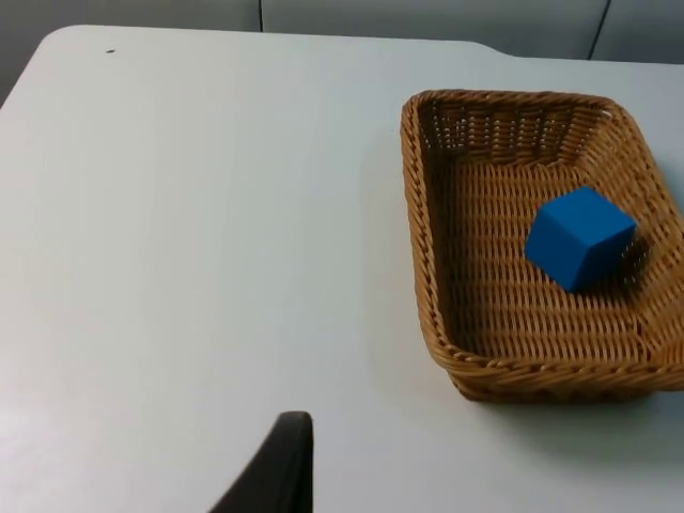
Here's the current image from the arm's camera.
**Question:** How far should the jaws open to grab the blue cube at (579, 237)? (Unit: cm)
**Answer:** 7.8

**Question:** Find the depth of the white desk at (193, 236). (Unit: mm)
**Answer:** 546

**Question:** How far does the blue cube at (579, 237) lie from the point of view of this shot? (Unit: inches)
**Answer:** 18.6

